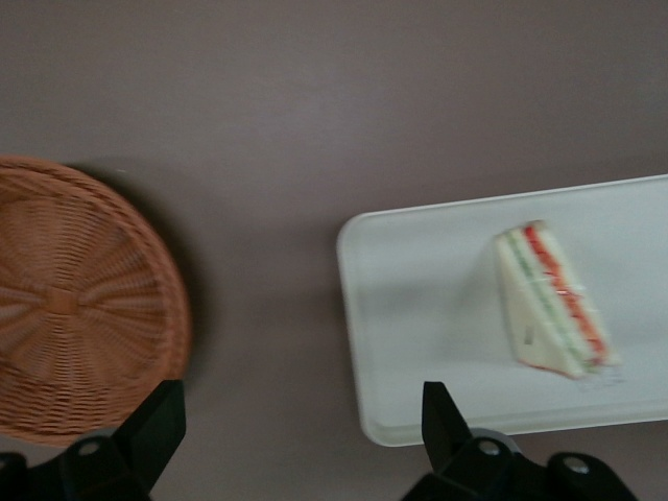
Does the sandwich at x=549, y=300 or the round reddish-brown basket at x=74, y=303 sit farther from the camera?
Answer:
The round reddish-brown basket.
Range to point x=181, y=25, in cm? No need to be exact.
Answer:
About 37 cm.
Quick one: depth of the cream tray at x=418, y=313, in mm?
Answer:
About 427 mm.
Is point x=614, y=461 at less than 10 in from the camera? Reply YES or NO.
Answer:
NO.
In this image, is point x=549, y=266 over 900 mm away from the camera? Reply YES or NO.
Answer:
NO.
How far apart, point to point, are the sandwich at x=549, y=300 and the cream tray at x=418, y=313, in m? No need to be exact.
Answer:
About 0.13 m.
